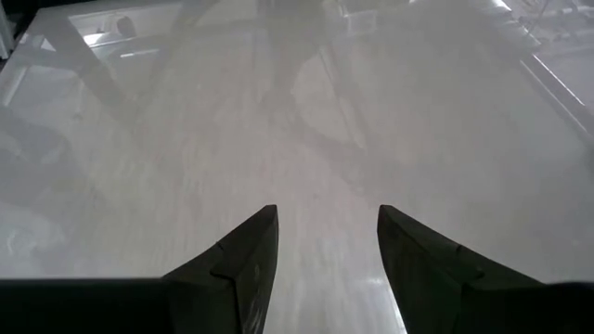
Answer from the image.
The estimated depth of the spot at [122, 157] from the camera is 267 millimetres.
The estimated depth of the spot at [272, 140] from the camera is 263 millimetres.
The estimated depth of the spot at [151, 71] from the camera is 333 millimetres.
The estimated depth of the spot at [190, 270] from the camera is 61 millimetres.
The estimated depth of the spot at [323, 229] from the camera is 214 millimetres.
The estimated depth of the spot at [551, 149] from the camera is 235 millimetres.
